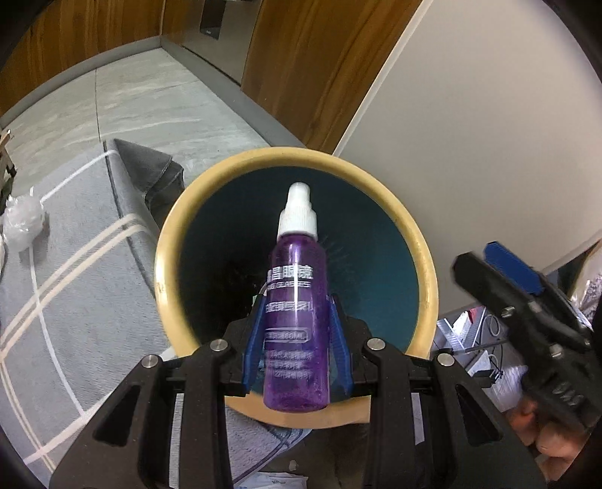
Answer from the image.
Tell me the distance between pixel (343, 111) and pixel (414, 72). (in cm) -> It's about 22.4 cm.
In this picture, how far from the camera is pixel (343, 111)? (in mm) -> Pixel (343, 111) sits about 381 mm away.
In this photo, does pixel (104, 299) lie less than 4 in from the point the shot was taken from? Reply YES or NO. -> NO
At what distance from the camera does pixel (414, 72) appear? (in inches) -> Around 6.8 in.
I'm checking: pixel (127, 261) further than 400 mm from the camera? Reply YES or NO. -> NO
